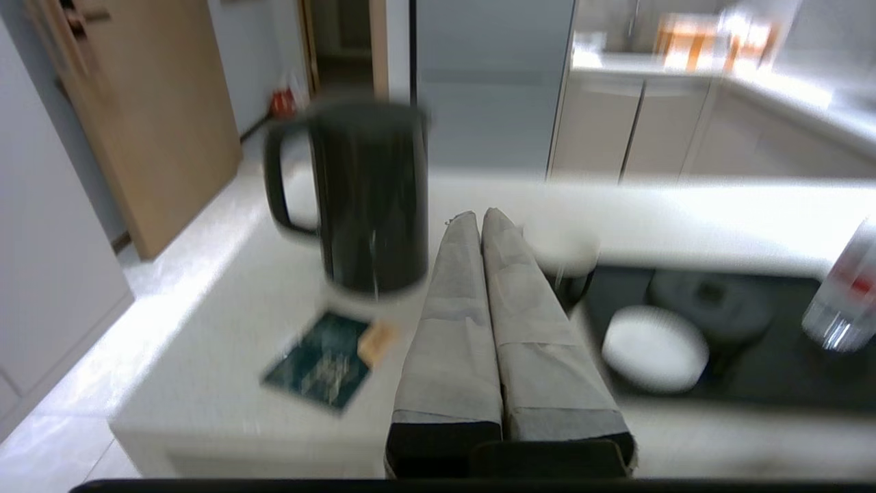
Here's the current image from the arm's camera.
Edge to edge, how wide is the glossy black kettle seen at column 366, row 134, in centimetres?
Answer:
roughly 18.3 centimetres
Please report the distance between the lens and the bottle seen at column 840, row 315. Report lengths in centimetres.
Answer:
roughly 50.8 centimetres
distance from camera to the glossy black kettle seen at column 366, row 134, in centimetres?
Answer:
roughly 46.7 centimetres
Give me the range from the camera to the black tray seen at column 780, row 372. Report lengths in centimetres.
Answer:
roughly 48.9 centimetres
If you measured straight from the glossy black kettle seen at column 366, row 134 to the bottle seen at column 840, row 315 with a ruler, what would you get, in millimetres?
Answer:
roughly 582 millimetres
